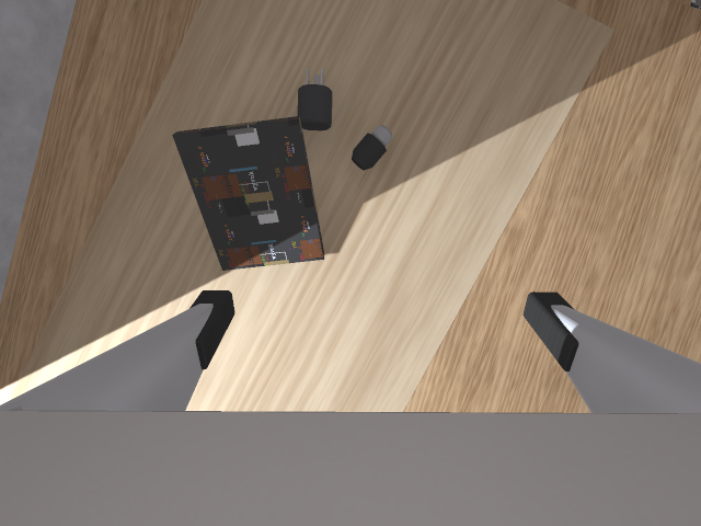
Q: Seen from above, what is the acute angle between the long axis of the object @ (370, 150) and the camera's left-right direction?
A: approximately 49 degrees
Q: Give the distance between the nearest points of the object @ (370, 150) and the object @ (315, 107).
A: approximately 1 in
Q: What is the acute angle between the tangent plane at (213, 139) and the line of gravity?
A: approximately 59 degrees
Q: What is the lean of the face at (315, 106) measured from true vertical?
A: approximately 86 degrees
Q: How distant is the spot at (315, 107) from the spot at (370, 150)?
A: approximately 2 in
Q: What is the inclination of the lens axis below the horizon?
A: approximately 87 degrees
